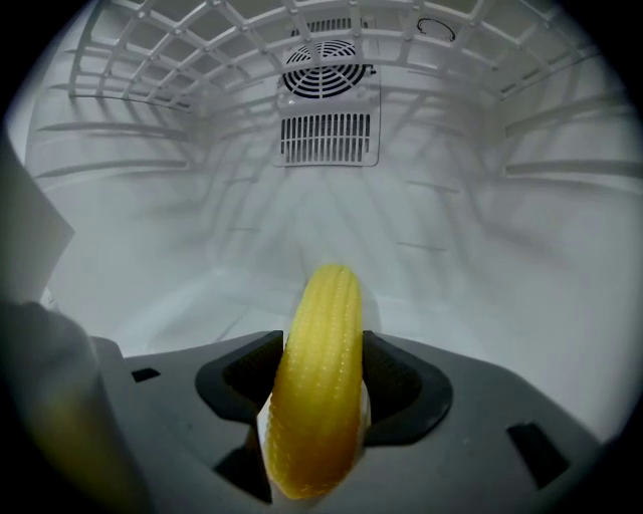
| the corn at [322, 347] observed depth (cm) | 8.2 |
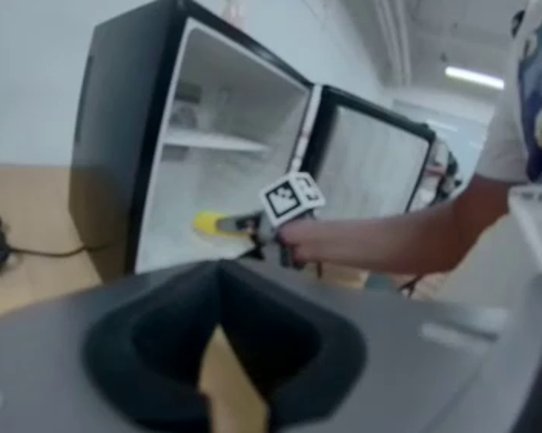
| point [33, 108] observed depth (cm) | 46.1 |
